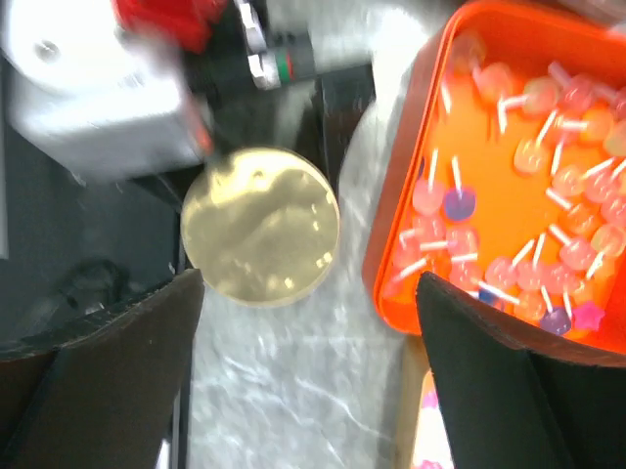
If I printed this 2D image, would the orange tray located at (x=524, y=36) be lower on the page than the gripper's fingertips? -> No.
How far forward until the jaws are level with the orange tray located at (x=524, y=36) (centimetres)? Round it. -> Roughly 15 cm.
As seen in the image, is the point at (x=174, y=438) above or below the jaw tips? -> The point at (x=174, y=438) appears below the jaw tips in the image.
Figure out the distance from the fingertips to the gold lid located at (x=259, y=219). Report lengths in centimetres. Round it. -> The fingertips are 6 cm from the gold lid located at (x=259, y=219).
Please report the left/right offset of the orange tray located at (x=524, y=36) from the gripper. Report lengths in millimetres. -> From here, 126 mm right.
